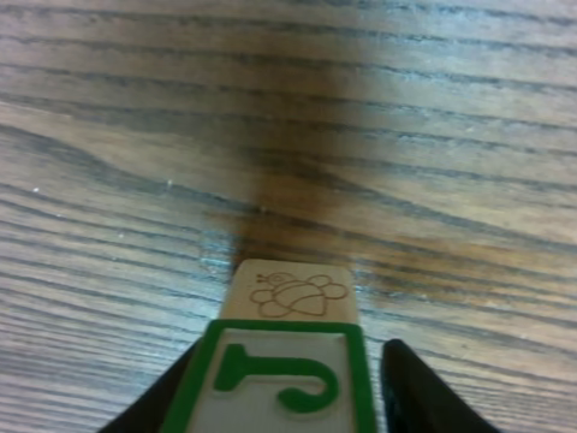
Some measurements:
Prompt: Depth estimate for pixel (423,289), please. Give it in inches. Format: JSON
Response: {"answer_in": 4.1}

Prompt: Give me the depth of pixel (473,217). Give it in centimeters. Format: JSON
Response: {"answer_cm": 9.7}

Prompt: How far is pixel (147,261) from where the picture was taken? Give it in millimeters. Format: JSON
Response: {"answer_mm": 108}

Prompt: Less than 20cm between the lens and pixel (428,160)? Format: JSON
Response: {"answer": true}

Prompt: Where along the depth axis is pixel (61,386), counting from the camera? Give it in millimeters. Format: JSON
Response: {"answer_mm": 124}

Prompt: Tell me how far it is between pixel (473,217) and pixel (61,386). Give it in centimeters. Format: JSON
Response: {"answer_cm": 13.1}

